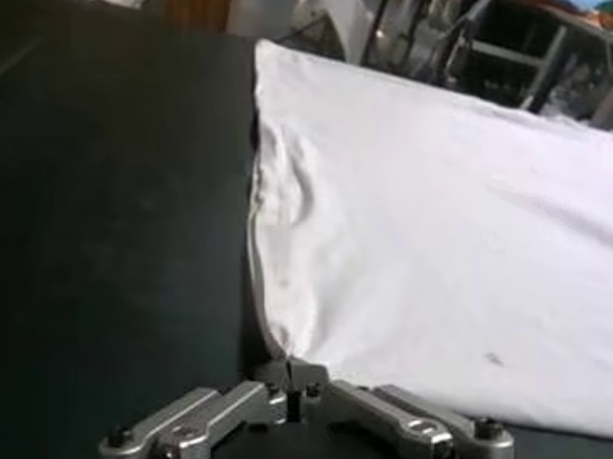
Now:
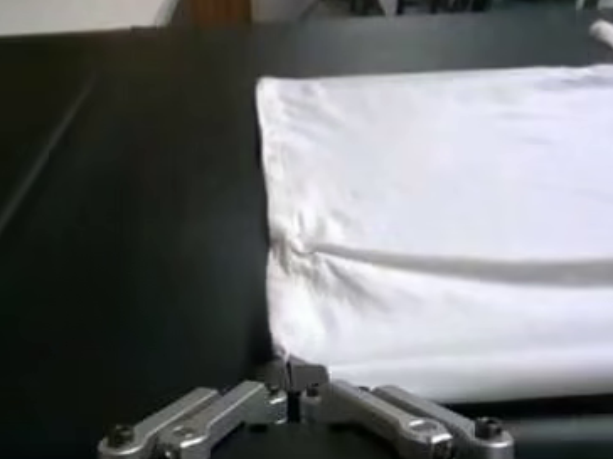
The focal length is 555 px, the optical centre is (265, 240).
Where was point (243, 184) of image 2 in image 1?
[185, 211]
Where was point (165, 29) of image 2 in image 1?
[134, 11]
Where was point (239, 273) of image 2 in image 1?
[159, 326]
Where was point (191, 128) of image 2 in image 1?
[138, 129]
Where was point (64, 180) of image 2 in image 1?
out of view
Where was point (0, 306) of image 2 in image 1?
out of view
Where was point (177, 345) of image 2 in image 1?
[54, 413]
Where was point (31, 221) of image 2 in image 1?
out of view
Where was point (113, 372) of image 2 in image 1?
out of view
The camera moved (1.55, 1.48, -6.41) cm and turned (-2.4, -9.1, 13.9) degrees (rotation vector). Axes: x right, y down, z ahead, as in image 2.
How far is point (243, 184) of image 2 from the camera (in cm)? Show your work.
Same point in image 1: (185, 211)
Lens distortion: small
Corrected for the turn = (185, 211) rotated by (2.4, 9.1, -13.9) degrees = (265, 198)
Parallax in x = 265 − 243 = 22 px
Pixels from centre = 265 − 265 = 0 px
Depth = (focal length × move right − pixels from centre × move ahead) / parallax = (555 × 1.55 − 0 × (-6.41)) / 22 = (860.25 − 0) / 22 = 860.25 / 22 = 39.1 cm
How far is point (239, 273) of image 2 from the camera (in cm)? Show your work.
Same point in image 1: (159, 326)
Lens distortion: small
Corrected for the turn = (159, 326) rotated by (2.4, 9.1, -13.9) degrees = (268, 313)
Parallax in y = 313 − 273 = 40 px
Pixels from centre = 313 − 240 = 73 px
Depth = (focal length × move down − pixels from centre × move ahead) / parallax = (555 × 1.48 − 73 × (-6.41)) / 40 = (821.4 − (-467.93)) / 40 = 1289.33 / 40 = 32.2 cm
